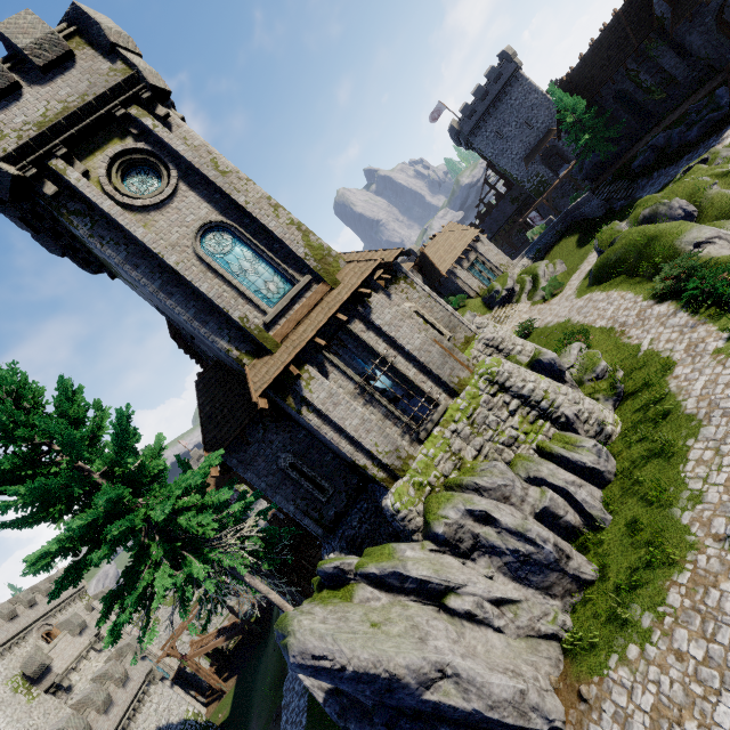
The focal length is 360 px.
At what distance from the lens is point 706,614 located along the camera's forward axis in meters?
7.84

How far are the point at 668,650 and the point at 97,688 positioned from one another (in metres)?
37.0

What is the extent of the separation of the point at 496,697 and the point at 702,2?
138ft

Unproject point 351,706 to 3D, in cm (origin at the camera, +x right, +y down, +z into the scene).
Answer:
(-54, 1395, 1491)

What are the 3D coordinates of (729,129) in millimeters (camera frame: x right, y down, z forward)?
(24165, -15619, 24203)

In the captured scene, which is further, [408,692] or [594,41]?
[594,41]

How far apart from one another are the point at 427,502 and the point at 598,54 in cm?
4404

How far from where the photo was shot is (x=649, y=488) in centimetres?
1084

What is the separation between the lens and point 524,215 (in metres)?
55.8

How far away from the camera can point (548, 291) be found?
28.1 metres

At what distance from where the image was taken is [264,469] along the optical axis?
49.1 feet

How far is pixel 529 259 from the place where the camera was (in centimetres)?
3928

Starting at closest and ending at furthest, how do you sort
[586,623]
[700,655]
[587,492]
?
[700,655] < [586,623] < [587,492]

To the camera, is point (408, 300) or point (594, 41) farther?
point (594, 41)

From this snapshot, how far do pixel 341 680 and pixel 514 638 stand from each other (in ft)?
15.8

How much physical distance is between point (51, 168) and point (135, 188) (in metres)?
2.42

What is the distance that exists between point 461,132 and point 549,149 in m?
12.9

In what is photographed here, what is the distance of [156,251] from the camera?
12422mm

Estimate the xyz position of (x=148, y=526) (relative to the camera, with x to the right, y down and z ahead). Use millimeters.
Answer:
(-6352, 4743, 10727)

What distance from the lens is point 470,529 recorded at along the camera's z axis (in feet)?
36.1

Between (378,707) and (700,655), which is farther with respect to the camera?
(378,707)

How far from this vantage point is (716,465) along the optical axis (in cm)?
973

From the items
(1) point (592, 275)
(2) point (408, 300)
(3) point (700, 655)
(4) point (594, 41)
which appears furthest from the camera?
(4) point (594, 41)
